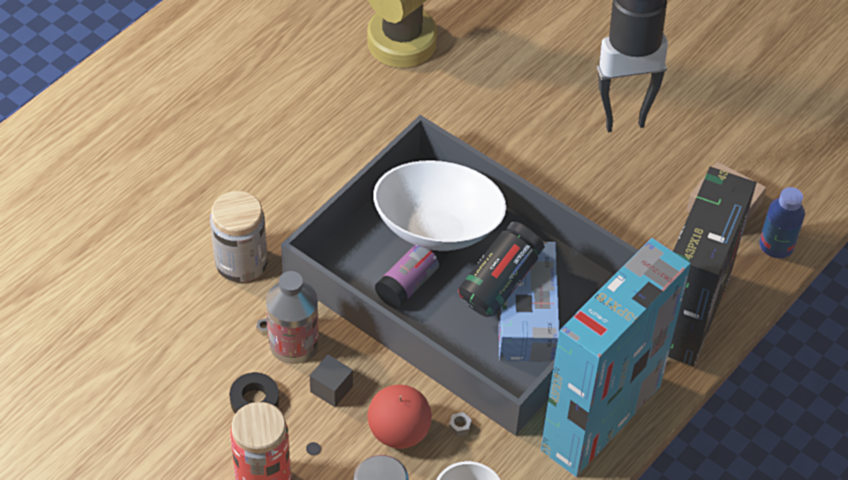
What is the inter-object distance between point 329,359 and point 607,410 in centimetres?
37.3

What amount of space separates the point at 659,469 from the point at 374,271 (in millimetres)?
955

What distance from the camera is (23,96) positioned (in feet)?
12.161

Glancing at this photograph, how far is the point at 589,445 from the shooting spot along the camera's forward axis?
2.267 metres

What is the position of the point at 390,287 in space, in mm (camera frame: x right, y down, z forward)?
(-45, 64, 2415)

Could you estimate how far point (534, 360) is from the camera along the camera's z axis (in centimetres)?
240.2

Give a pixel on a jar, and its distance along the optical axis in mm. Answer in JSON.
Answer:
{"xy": [260, 443], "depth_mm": 2153}

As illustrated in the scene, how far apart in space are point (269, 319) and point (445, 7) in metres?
0.693

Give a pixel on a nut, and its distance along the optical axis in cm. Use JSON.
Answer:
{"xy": [460, 418], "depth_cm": 234.2}

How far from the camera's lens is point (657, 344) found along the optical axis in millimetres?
2254

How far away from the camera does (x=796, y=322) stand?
3.421m

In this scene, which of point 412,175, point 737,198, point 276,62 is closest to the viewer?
point 737,198

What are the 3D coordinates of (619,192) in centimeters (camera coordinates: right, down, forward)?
(28.1, -6.8, 258.6)

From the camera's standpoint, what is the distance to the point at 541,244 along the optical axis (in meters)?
2.397

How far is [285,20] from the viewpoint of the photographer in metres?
2.771

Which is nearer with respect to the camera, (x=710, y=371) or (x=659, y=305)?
(x=659, y=305)

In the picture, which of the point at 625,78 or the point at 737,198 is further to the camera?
the point at 625,78

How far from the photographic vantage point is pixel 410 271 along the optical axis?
2.433 metres

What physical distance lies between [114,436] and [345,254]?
41.4 centimetres
